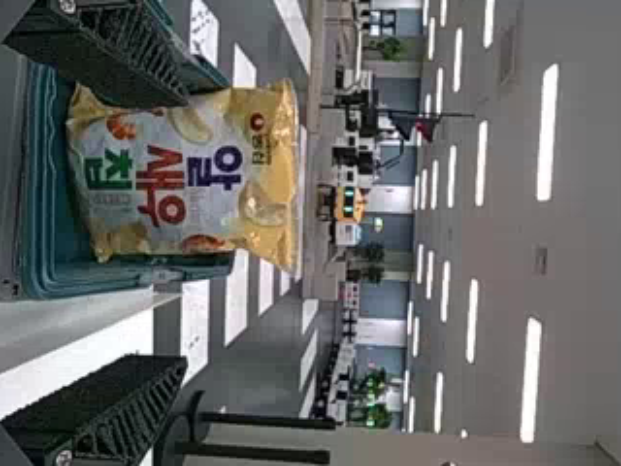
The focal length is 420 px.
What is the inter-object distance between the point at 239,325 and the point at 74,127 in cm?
328.2

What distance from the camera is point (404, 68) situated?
505.02 inches

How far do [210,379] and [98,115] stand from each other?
9.264 ft

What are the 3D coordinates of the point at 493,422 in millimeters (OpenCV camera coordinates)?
(2240, 2319, 4954)

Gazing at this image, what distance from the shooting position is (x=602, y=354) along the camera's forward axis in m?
2.729

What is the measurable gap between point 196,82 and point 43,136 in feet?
0.763

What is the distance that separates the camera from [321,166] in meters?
7.512

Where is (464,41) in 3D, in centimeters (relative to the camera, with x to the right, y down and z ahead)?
(292.8, -363.5, 771.7)

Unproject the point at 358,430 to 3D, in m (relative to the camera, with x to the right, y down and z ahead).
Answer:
(0.340, 1.396, 2.954)

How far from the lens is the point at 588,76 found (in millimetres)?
3142

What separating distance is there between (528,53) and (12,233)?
212.68 inches

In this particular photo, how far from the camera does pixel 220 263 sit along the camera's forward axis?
0.476m

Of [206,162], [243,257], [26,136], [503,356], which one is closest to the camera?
[26,136]

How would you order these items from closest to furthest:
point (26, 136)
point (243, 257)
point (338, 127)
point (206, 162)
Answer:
point (26, 136), point (206, 162), point (243, 257), point (338, 127)

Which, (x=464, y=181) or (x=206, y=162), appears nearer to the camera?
(x=206, y=162)

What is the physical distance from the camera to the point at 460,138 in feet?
25.688

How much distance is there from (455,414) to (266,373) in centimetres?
402.4

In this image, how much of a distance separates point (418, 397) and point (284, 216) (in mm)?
11599

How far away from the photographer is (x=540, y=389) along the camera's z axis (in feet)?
12.135

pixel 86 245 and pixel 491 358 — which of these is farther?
pixel 491 358

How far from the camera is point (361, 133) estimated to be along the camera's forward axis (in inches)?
387.59

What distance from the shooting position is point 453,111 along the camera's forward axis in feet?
27.764

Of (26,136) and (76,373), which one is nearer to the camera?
(26,136)
